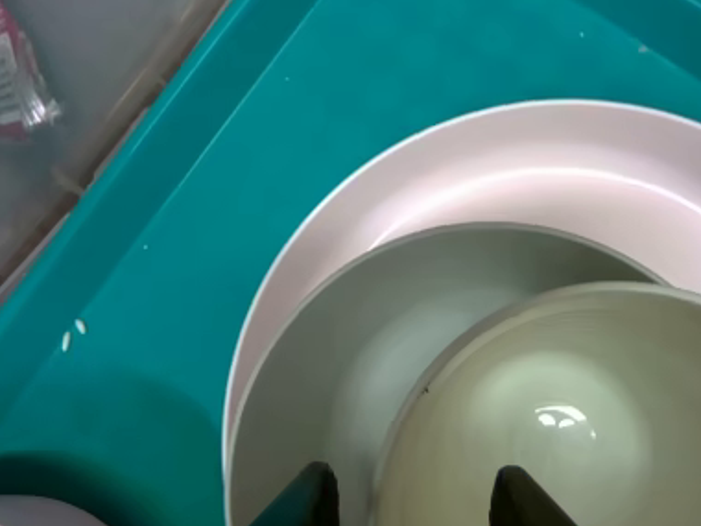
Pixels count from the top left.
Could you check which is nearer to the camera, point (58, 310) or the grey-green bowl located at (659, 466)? grey-green bowl located at (659, 466)
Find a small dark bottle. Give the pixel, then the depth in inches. Not in the image.
